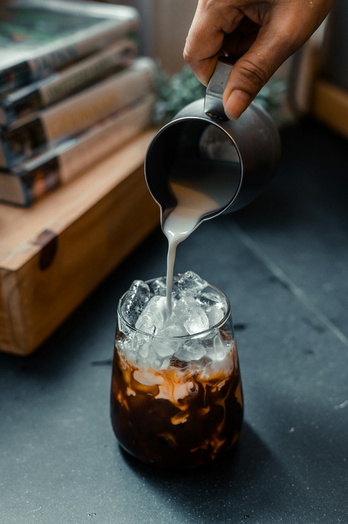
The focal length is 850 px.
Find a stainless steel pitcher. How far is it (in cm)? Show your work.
Pixel: (214, 150)
Opposite edges: (146, 180), (274, 123)
Size in pixels = √((274 - 146)² + (180 - 123)²) = 140 px
Actual size ≈ 9.0 cm
Distance = focal length × actual size / size in pixels = 850 × 9.0 / 140 = 54.6 cm
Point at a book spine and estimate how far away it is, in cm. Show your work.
Pixel: (86, 150)
Opposite edges: (24, 192), (152, 101)
Size in pixels = √((152 - 24)² + (192 - 101)²) = 157 px
Actual size ≈ 14.0 cm
Distance = focal length × actual size / size in pixels = 850 × 14.0 / 157 = 75.8 cm
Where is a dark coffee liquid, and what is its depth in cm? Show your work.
Pixel: (177, 410)
Opposite edges: (111, 412), (242, 408)
Size in pixels = √((242 - 111)² + (412 - 408)²) = 131 px
Actual size ≈ 8.1 cm
Distance = focal length × actual size / size in pixels = 850 × 8.1 / 131 = 52.6 cm
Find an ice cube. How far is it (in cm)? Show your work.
Pixel: (135, 301)
Opposite edges: (127, 322), (142, 281)
Size in pixels = √((142 - 127)² + (322 - 281)²) = 44 px
Actual size ≈ 2.8 cm
Distance = focal length × actual size / size in pixels = 850 × 2.8 / 44 = 54.1 cm
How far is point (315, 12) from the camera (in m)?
0.497
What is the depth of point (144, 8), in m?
0.970
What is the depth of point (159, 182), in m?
0.558
